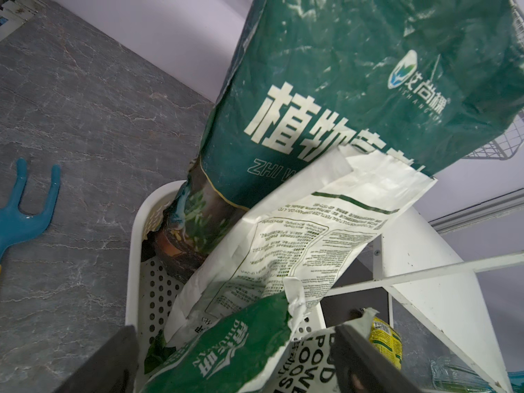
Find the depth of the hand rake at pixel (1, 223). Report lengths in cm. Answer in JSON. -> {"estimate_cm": 24.0}
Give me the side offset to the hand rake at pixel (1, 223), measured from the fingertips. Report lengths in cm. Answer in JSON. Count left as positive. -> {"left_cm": 23.8}
